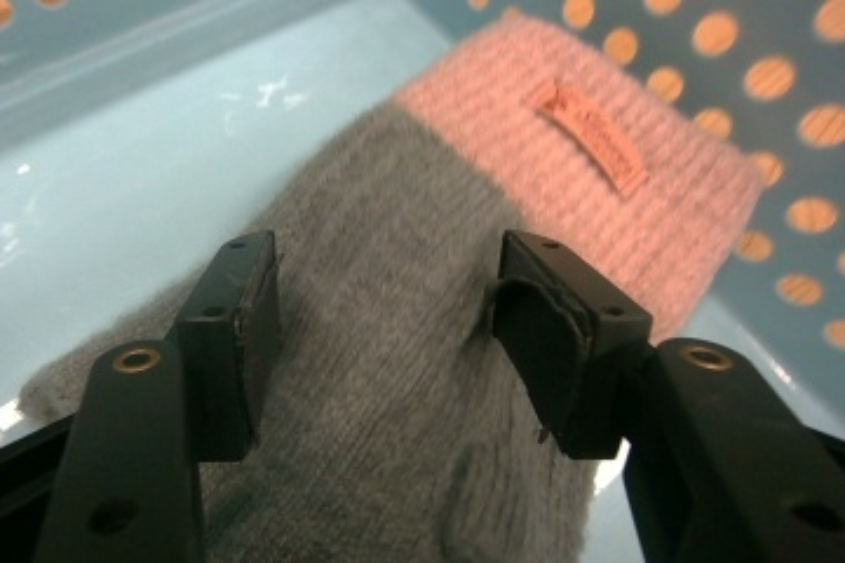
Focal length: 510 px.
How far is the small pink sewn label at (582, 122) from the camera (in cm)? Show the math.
Actual size ≈ 3.3 cm
Endpoints: (547, 85), (640, 184)
Size in pixels = √((640 − 547)² + (184 − 85)²) = 136 px
Depth = focal length × actual size / size in pixels = 510 × 3.3 / 136 = 12.4 cm
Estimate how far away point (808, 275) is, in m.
0.124
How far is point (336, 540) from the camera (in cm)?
9.3
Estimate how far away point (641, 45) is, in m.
0.126
